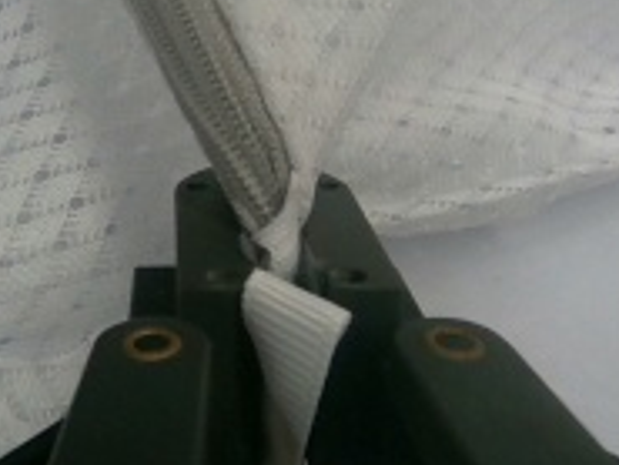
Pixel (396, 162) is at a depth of 15 cm.
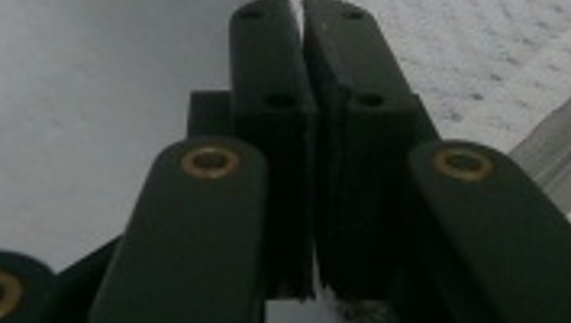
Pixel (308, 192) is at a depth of 9 cm.
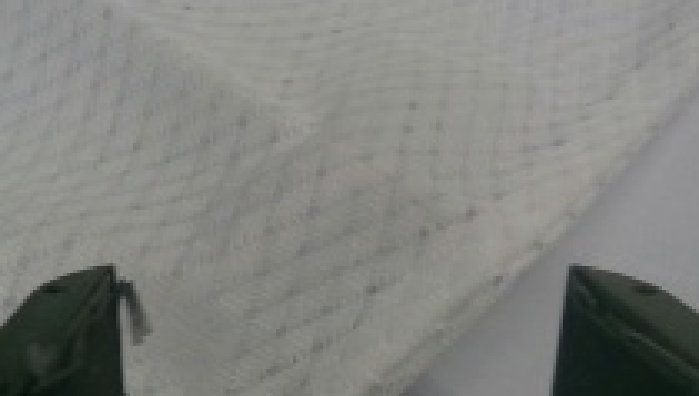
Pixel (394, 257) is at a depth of 14 cm.
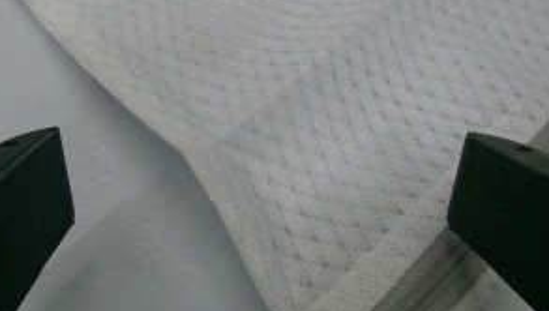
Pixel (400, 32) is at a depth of 15 cm.
